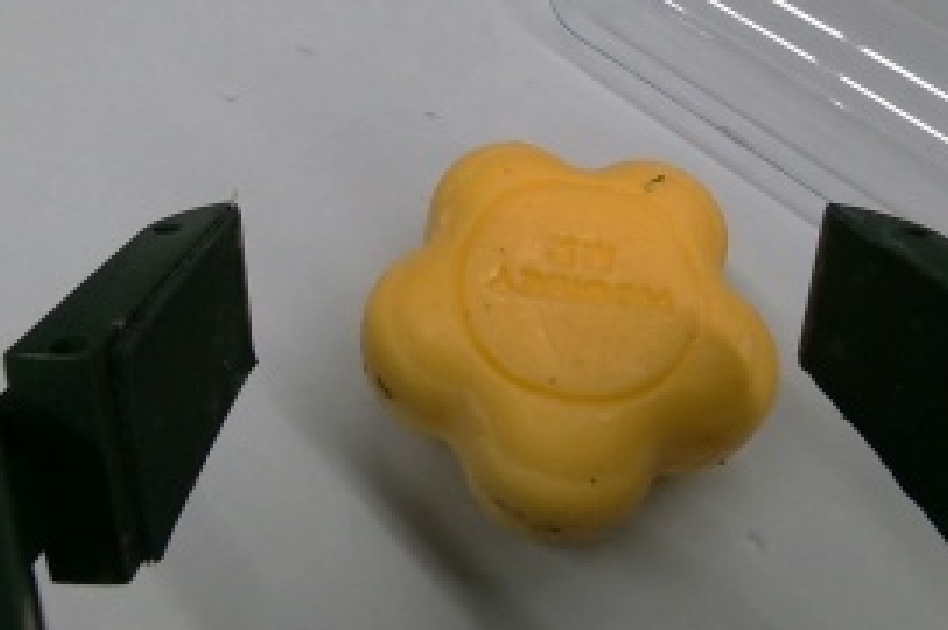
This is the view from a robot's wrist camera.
Operator: gripper aperture needed for the yellow flower-shaped soap @ (571, 351)? Roughly is fine.
Robot: Looks like 60 millimeters.
